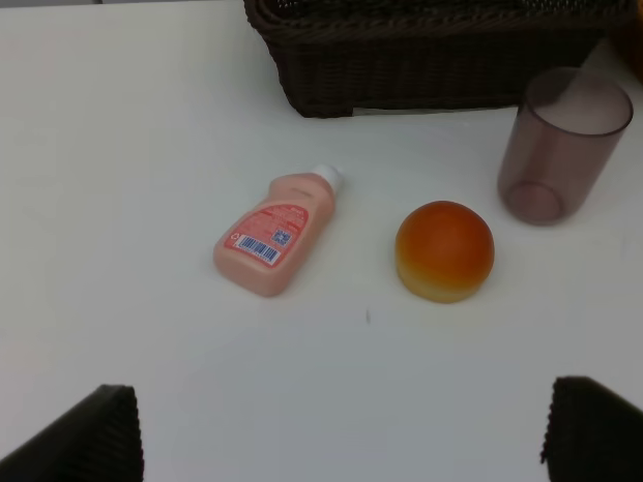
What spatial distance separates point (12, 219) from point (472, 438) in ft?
1.244

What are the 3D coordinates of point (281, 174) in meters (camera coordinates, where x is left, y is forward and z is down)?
(0.034, 0.533, -0.057)

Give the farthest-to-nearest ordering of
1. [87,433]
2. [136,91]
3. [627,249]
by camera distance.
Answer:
[136,91] > [627,249] > [87,433]

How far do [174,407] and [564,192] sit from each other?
12.10 inches

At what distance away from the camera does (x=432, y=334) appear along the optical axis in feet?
1.423

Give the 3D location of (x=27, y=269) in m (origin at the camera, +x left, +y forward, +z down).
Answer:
(0.217, 0.469, 0.021)

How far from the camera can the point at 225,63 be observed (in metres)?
0.630

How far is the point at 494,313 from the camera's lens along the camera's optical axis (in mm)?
445

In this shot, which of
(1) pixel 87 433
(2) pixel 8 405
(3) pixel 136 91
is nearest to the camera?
(1) pixel 87 433

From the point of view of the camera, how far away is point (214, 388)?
0.408 meters

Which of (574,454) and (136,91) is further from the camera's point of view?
(136,91)

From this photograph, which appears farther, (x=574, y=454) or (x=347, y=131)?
(x=347, y=131)

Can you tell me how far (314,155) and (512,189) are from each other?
0.169m

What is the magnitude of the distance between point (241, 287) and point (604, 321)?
0.838 ft

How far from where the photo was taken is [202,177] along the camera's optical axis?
1.739 feet

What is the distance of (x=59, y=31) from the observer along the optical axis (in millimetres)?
667

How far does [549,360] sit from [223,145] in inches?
12.52

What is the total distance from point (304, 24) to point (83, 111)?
0.760ft

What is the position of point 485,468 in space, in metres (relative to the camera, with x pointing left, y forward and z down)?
(-0.097, 0.376, 0.134)

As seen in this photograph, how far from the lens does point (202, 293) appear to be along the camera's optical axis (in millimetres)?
455

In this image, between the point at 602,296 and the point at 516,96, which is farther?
the point at 516,96

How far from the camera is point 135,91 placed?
0.602 metres

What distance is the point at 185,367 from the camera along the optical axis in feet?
1.370
